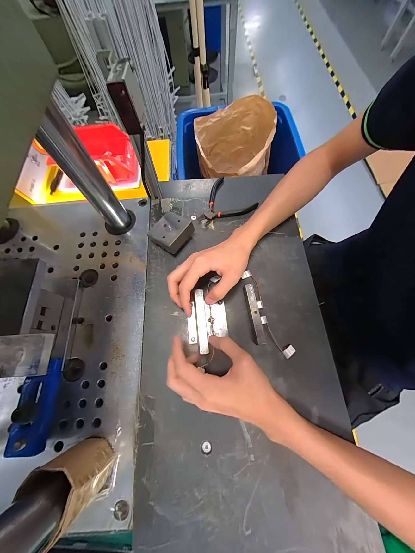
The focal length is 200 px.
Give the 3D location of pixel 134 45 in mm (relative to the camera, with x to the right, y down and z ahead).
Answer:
(-292, -920, 784)

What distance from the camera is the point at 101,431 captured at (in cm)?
27.9

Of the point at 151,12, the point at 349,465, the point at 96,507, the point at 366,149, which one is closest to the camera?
the point at 349,465

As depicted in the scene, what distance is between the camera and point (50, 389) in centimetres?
28.1

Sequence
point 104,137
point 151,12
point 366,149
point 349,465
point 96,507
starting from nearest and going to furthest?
point 349,465 → point 96,507 → point 366,149 → point 104,137 → point 151,12

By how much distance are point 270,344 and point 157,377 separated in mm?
185

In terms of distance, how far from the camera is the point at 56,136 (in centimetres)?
23.5

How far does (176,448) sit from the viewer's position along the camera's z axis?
27.1cm

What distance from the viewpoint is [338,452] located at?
0.228 meters

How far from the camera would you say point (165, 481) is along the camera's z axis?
10.23 inches

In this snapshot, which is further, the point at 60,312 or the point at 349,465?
the point at 60,312

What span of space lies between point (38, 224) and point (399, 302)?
0.705 metres

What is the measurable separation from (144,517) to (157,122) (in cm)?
154.5

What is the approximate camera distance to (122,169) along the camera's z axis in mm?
478

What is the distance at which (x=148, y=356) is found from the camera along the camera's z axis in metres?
0.312

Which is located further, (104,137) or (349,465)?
(104,137)

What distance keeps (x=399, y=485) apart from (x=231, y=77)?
284.3 cm

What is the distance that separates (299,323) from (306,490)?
0.213 meters

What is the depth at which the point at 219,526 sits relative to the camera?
0.242m

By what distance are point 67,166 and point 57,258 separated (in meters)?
0.192

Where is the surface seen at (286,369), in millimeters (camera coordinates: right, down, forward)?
(121, 143, 303)

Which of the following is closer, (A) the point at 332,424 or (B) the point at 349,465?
(B) the point at 349,465

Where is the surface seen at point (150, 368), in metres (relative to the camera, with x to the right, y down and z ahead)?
(-0.089, 0.144, 0.306)
